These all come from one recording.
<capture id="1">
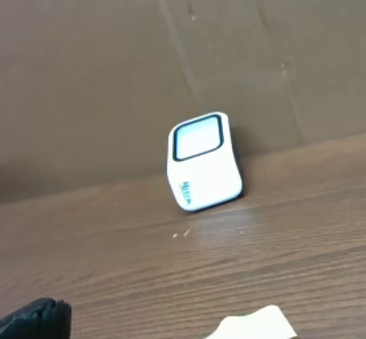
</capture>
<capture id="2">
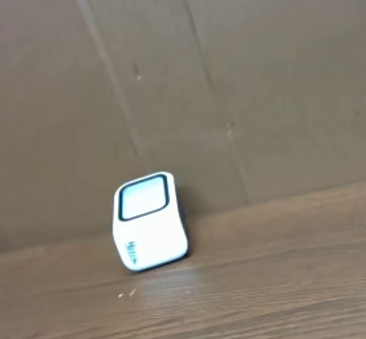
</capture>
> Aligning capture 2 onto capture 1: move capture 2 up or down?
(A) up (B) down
A
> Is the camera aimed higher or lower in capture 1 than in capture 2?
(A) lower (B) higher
A
